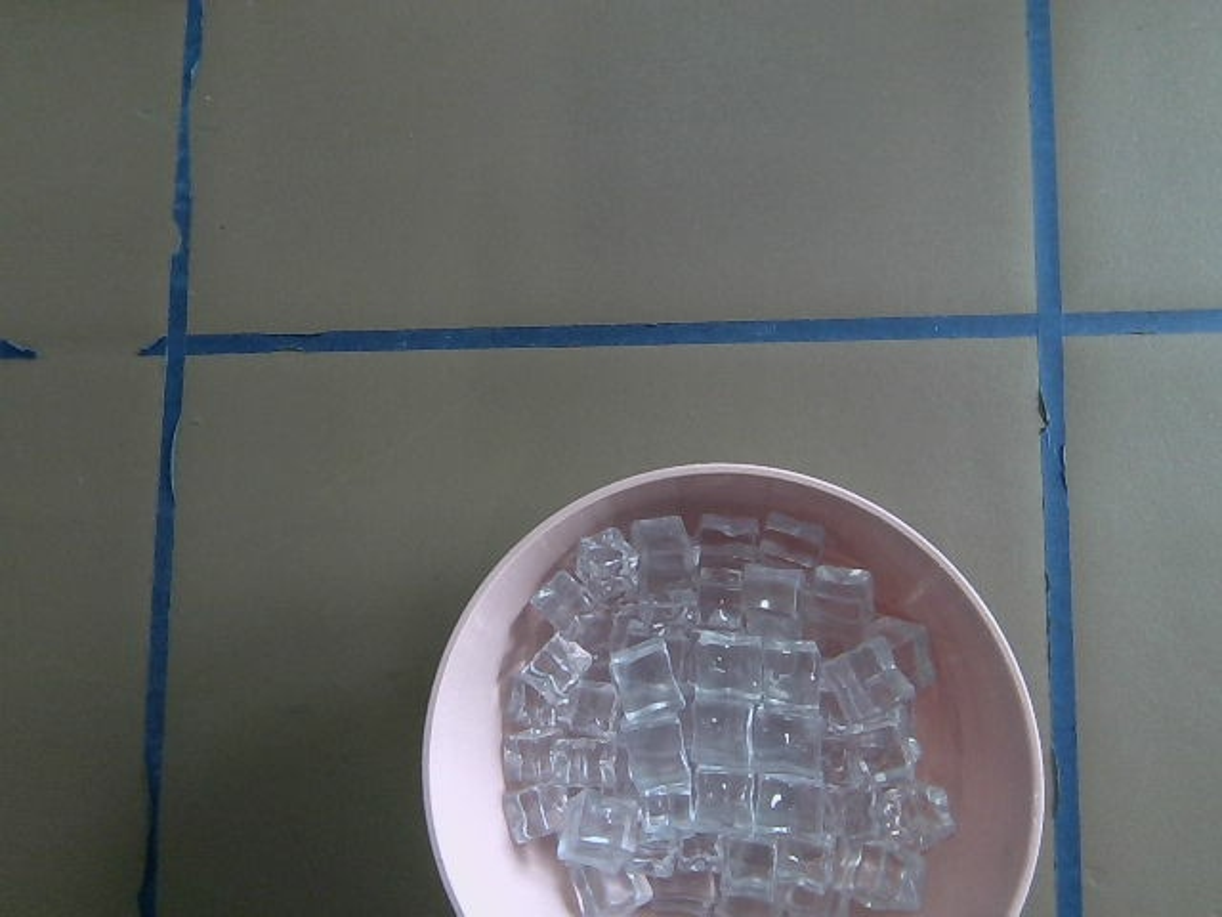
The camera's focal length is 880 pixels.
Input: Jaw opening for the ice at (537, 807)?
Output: 2.2 centimetres
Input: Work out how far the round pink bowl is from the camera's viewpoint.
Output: 31.3 centimetres
